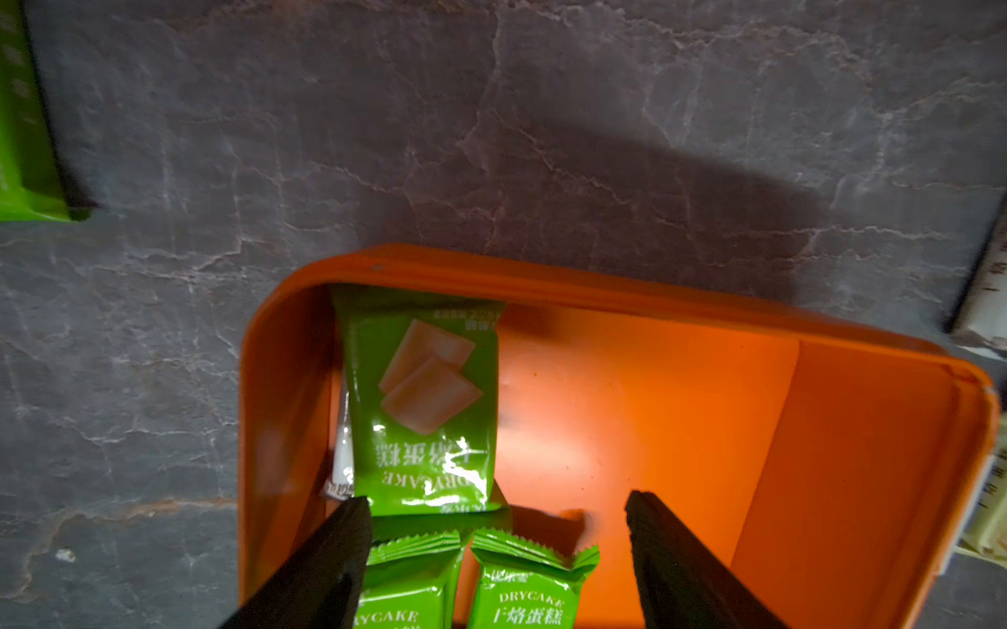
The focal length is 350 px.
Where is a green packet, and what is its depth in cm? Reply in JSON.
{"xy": [529, 579], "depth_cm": 14.0}
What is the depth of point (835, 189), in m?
0.136
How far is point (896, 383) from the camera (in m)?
0.109
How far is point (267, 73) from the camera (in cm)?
11.2
